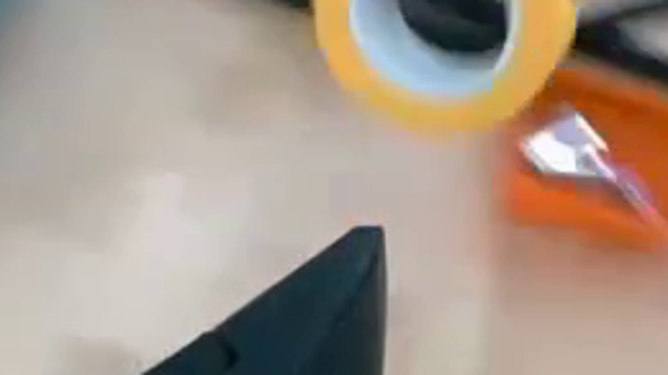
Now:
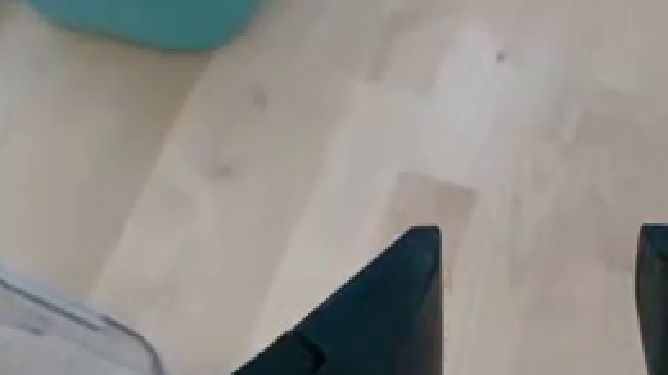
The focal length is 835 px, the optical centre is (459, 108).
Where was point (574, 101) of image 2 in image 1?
[259, 262]
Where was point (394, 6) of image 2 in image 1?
[72, 153]
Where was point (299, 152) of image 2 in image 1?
out of view
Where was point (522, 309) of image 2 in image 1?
out of view
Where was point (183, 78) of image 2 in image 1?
out of view
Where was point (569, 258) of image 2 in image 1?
out of view
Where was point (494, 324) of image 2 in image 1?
out of view
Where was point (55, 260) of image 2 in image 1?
out of view
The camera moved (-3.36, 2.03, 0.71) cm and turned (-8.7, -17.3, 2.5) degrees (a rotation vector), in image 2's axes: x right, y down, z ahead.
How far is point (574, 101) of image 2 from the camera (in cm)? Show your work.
In image 1: (259, 262)
Lens distortion: small
Without the rotation = (259, 262) rotated by (8.7, 17.3, -2.5) degrees = (520, 133)
Disparity in x = 520 - 574 = -54 px
Pixels from centre = 520 - 459 = 61 px
Depth = (focal length * move right - pixels from centre * move ahead) / disparity = (835 * (-3.36) - 61 * 0.71) / (-54) = (-2805.6 - 43.31) / (-54) = -2848.91 / (-54) = 52.8 cm
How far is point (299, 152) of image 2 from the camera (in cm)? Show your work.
In image 1: out of view, so can't triangulate
Depth ~ 50.4 cm
